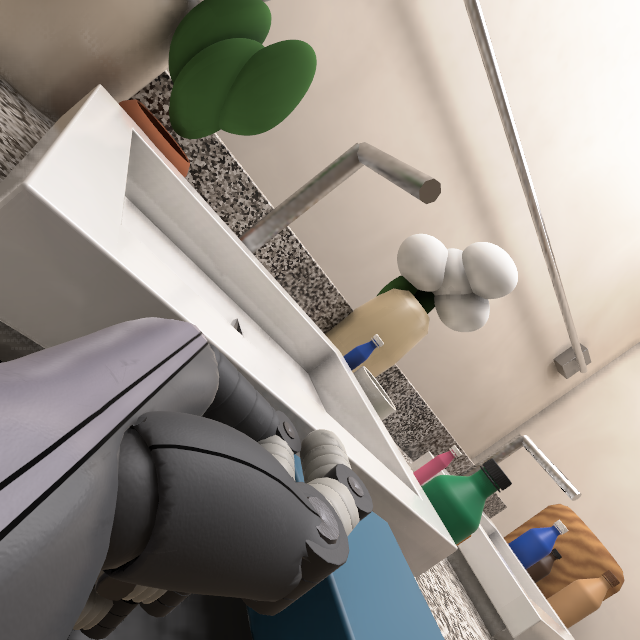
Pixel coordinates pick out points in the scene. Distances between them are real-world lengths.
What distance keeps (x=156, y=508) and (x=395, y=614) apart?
0.141 m

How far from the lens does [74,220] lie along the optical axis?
0.162m

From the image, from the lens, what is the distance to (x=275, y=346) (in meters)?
0.555

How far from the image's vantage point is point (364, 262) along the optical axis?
4.099 ft

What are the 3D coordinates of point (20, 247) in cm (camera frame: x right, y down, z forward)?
(-10.8, -2.6, 15.8)

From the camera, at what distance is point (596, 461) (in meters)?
1.738

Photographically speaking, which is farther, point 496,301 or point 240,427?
point 496,301

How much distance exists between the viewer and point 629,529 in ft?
5.108

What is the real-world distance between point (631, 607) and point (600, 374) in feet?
2.897

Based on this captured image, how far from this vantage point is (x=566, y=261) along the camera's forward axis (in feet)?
4.956

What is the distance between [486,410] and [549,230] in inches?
31.09

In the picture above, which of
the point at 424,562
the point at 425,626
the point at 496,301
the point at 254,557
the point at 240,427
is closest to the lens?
the point at 254,557

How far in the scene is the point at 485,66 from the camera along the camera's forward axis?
38.43 inches

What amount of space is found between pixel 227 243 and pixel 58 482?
0.441m

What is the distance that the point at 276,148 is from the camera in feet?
3.303

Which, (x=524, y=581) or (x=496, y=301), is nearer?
(x=524, y=581)

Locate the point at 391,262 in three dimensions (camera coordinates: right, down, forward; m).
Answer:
(0.207, -0.167, 1.279)

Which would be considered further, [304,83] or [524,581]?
[524,581]

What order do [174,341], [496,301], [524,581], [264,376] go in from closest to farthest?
[174,341] → [264,376] → [524,581] → [496,301]

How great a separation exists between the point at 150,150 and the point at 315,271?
439 mm

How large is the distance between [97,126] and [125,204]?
0.419 feet

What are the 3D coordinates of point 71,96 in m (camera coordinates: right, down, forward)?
(-0.258, -0.232, 0.458)

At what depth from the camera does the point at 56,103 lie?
17.94 inches
